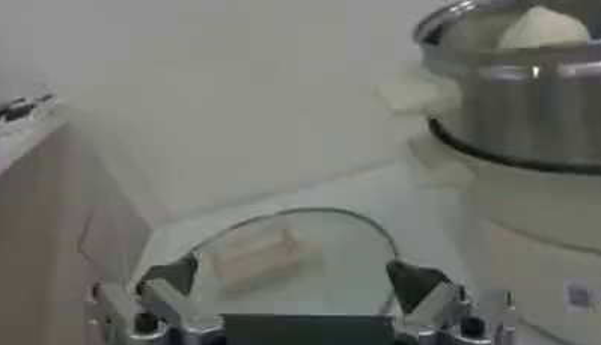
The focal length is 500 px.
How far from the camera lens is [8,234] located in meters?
0.746

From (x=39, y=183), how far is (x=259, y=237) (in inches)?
15.77

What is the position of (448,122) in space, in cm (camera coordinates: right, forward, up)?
(10.3, 35.4, 3.5)

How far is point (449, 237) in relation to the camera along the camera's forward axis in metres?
0.517

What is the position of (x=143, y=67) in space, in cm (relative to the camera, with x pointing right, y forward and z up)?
(-21.2, 65.3, 14.3)

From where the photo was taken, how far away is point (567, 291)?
331 mm

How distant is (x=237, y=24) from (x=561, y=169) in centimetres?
45.9

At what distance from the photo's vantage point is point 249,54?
65.1 cm

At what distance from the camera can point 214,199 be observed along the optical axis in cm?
73.6

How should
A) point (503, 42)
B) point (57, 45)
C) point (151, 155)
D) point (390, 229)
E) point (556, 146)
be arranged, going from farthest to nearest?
point (151, 155) → point (57, 45) → point (390, 229) → point (503, 42) → point (556, 146)

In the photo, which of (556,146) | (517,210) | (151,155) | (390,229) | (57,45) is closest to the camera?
(556,146)

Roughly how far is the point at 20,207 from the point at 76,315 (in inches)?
8.19

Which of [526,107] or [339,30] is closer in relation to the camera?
[526,107]

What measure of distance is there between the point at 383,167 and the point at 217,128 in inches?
9.32

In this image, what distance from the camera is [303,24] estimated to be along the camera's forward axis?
2.087ft

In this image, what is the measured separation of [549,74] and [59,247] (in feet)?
2.389

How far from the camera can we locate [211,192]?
0.730m

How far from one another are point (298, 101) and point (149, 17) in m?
0.226

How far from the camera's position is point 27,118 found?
600 millimetres

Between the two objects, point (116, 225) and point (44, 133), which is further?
point (116, 225)

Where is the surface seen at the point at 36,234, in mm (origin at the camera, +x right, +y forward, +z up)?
(-408, 748, -96)

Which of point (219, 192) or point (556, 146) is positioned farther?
point (219, 192)

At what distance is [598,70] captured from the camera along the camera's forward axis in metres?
0.245
